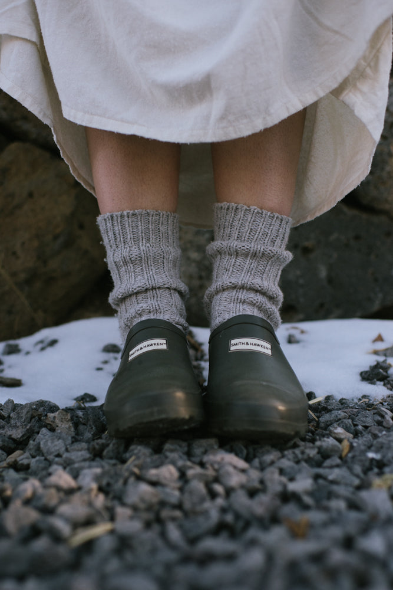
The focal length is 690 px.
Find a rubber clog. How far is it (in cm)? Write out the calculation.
Pixel: (253, 384)
Edges: (229, 319), (273, 439)
Size in the image = √((273 - 229)² + (439 - 319)²) = 128 px
Physical size ≈ 13.3 cm
Depth = focal length × physical size / size in the image = 690 × 13.3 / 128 = 71.7 cm
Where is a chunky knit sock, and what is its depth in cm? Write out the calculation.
Pixel: (144, 266)
Edges: (132, 211), (155, 317)
Size in the image = √((155 - 132)² + (317 - 211)²) = 108 px
Physical size ≈ 12.9 cm
Depth = focal length × physical size / size in the image = 690 × 12.9 / 108 = 82.4 cm
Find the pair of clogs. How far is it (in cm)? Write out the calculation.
Pixel: (229, 391)
Edges: (112, 380), (301, 387)
Size in the image = √((301 - 112)² + (387 - 380)²) = 189 px
Physical size ≈ 19.6 cm
Depth = focal length × physical size / size in the image = 690 × 19.6 / 189 = 71.6 cm
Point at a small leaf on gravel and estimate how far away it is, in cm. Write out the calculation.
Pixel: (89, 533)
Edges: (67, 543), (113, 524)
Size in the image = √((113 - 67)² + (543 - 524)²) = 50 px
Physical size ≈ 3.9 cm
Depth = focal length × physical size / size in the image = 690 × 3.9 / 50 = 53.8 cm
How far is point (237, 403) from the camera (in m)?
0.698
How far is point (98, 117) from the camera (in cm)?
79.5
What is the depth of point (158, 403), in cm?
68.6
